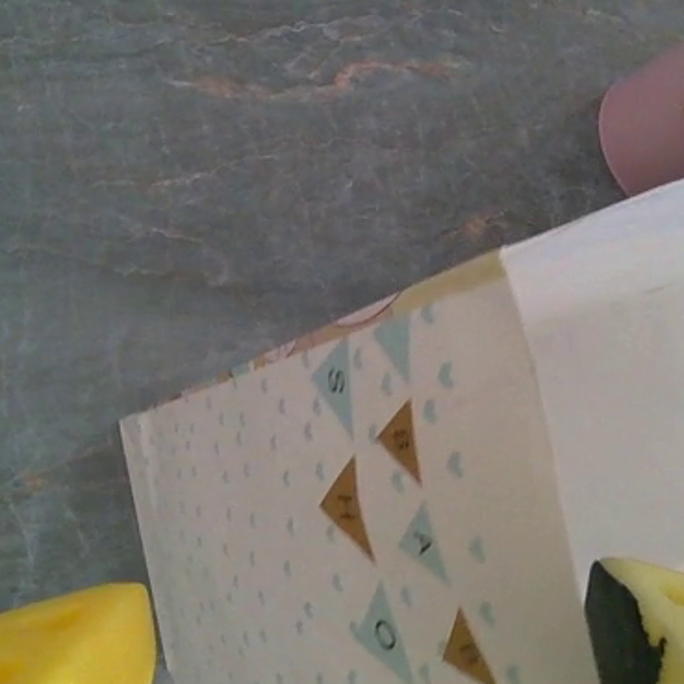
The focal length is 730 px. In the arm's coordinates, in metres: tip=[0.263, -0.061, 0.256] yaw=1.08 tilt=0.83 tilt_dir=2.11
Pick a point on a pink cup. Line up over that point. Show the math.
Pink cup: pixel (683, 117)
Spot straight below the gripper: (88, 532)
Offset right in the picture: about 0.310 m
Offset up in the picture: about 0.235 m
Picture right, in the arm's axes = (cos(yaw), sin(yaw)) = (cos(1.08), sin(1.08)) = (0.471, 0.882)
Picture up, in the arm's axes = (-sin(yaw), cos(yaw)) = (-0.882, 0.471)
Move = offset right * picture right + offset up * picture up = 0.310 * (0.471, 0.882) + 0.235 * (-0.882, 0.471) = (-0.061, 0.384) m
Goal = tip + move = (0.263, -0.061) + (-0.061, 0.384) = (0.202, 0.323) m
Length of the move = sqrt((-0.061)^2 + 0.384^2) = 0.389 m
Lined up to begin with (within 0.02 m)? 0.389 >= 0.02, so no
